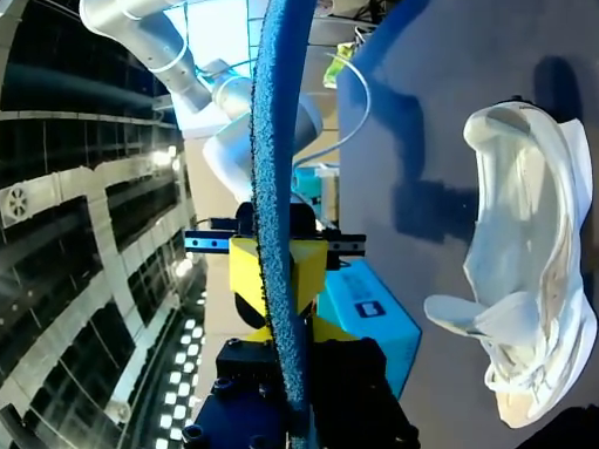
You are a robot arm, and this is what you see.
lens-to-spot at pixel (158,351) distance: 4.90 m
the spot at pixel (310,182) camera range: 1.67 m
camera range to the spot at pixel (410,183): 0.43 m
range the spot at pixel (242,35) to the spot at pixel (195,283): 6.54 m
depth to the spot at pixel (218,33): 1.28 m
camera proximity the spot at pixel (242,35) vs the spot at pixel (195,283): the spot at pixel (242,35)
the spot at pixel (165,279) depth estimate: 5.99 m
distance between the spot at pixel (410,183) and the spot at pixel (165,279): 6.96 m
